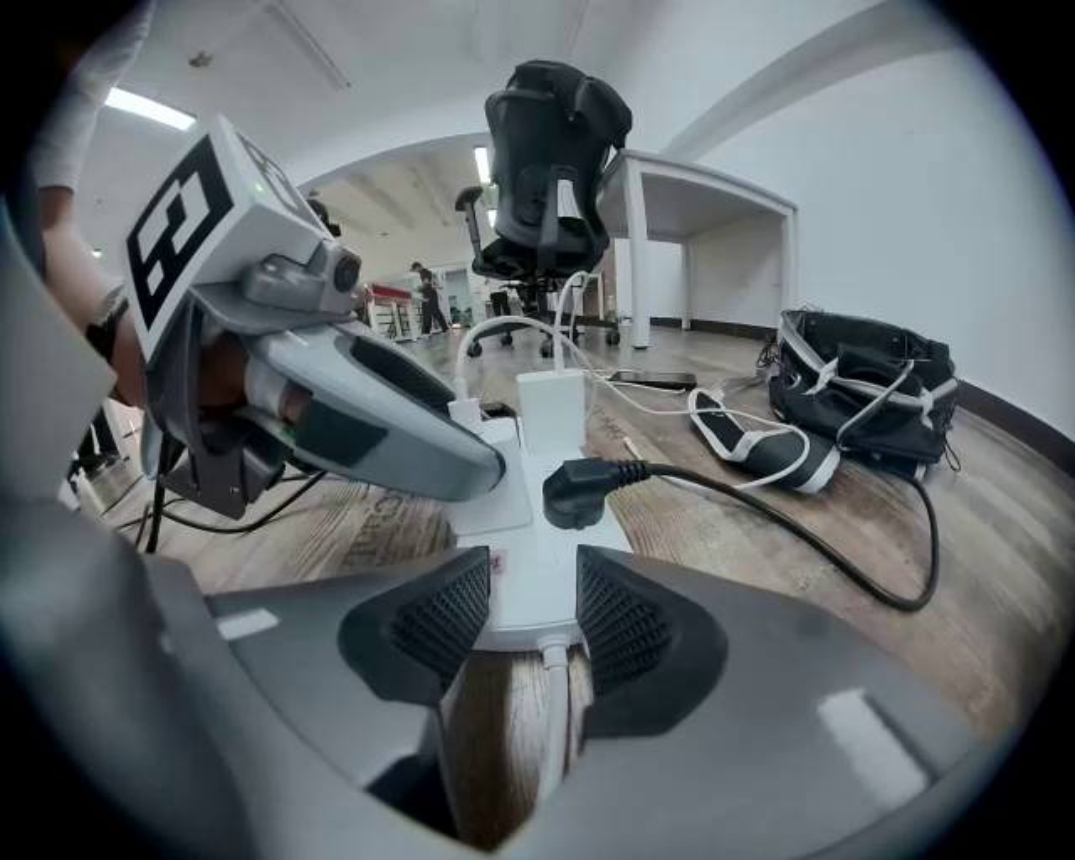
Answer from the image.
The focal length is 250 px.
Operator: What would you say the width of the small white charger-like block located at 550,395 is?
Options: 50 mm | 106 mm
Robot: 50 mm
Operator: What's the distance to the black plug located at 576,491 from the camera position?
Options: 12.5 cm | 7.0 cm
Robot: 12.5 cm
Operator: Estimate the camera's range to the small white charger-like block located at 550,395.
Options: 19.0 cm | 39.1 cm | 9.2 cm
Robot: 19.0 cm
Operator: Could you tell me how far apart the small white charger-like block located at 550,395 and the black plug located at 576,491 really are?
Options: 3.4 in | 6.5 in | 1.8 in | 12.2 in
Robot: 3.4 in
